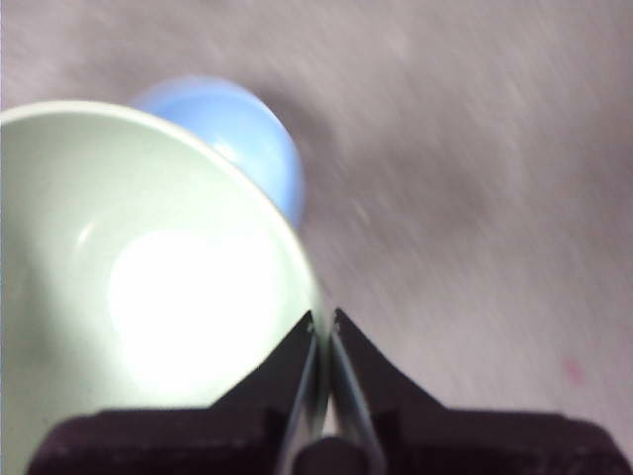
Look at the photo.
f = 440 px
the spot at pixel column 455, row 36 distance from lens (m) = 0.322
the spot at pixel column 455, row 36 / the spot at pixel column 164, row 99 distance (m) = 0.209
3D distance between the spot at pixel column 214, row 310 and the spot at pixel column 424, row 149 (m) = 0.203
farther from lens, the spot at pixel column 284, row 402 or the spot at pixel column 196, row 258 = spot at pixel column 196, row 258
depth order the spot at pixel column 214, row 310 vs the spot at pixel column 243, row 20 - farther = spot at pixel column 243, row 20
